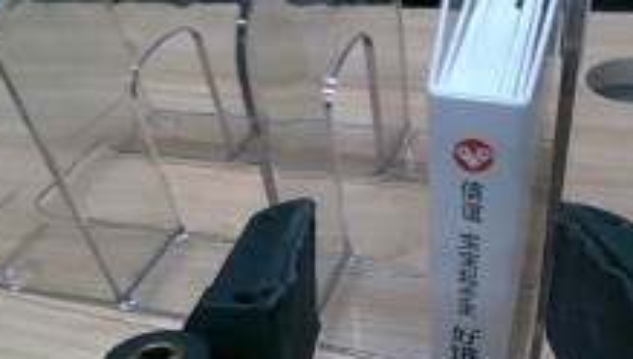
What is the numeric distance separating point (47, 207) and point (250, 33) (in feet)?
0.657

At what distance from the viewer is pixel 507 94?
0.098 m

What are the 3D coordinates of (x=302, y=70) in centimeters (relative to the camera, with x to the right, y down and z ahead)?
(-0.4, -3.2, 19.6)

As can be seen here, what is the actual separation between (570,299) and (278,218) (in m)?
0.047

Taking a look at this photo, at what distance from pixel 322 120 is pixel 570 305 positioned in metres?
0.135

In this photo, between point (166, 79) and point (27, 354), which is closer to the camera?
point (27, 354)

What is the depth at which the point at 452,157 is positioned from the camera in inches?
4.19

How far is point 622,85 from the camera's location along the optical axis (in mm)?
333

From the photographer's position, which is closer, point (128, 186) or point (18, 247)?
point (128, 186)

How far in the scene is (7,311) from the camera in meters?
0.273

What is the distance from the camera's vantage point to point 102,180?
23.6cm

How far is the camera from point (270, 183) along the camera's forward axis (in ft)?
0.592

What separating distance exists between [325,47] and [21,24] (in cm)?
9.0

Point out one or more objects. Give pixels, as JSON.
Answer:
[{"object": "clear acrylic rack", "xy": [131, 157]}, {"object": "white book", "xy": [481, 233]}]

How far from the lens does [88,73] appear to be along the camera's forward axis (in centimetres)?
22.7

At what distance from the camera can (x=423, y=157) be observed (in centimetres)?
30.7

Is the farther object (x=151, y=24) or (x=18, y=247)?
(x=18, y=247)

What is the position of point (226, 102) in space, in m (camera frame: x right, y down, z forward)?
(-0.042, -0.036, 0.312)
